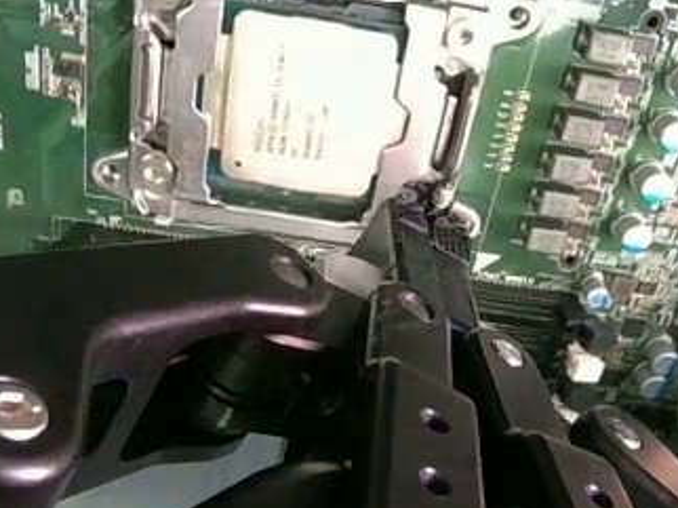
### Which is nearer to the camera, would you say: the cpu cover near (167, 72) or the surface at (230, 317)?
the surface at (230, 317)

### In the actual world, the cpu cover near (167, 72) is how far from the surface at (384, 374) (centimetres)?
12.4 centimetres

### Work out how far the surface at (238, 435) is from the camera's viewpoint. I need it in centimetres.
11.0 centimetres

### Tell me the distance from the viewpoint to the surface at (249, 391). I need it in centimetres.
10.9 centimetres

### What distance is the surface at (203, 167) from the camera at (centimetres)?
21.0 centimetres

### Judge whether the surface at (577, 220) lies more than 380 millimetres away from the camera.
no

